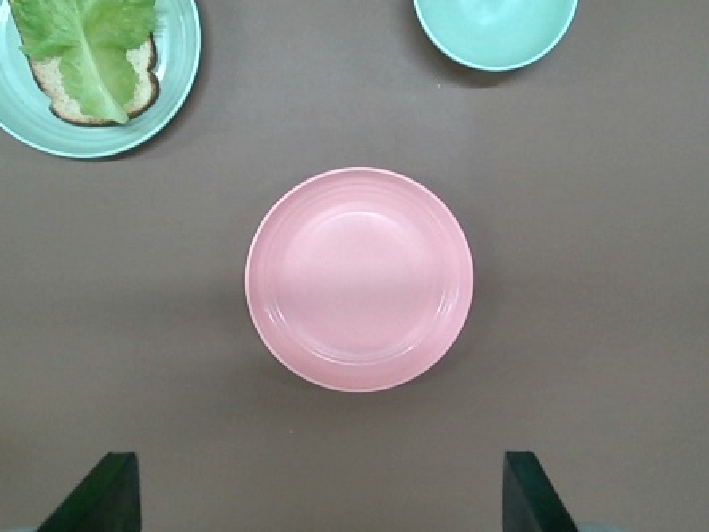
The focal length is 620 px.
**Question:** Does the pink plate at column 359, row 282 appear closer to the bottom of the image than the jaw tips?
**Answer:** no

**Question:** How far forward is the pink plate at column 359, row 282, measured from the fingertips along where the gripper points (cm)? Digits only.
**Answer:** 39.5

